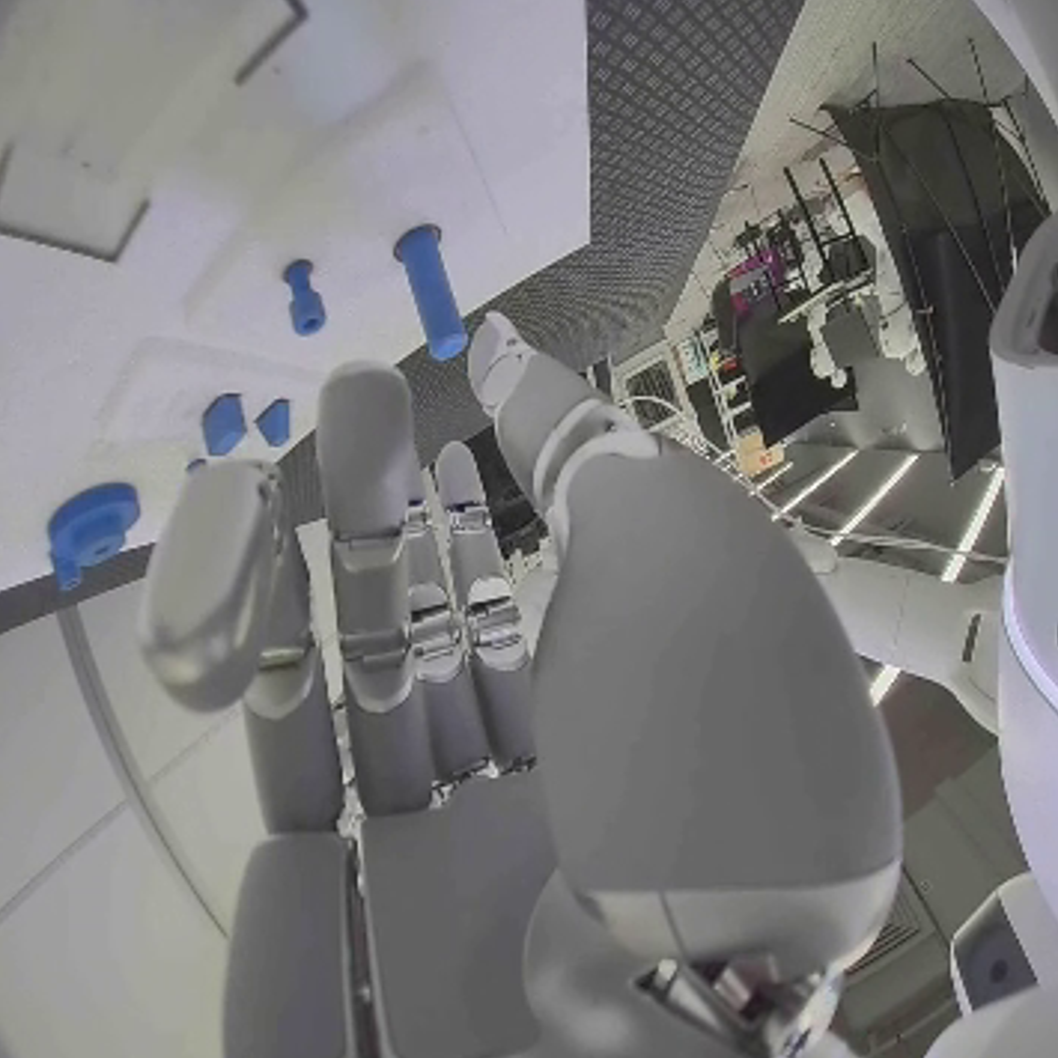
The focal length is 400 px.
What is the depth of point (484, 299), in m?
0.241
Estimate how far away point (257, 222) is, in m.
0.091
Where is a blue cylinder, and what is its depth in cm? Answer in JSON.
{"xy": [418, 248], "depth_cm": 14.1}
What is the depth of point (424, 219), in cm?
14.1
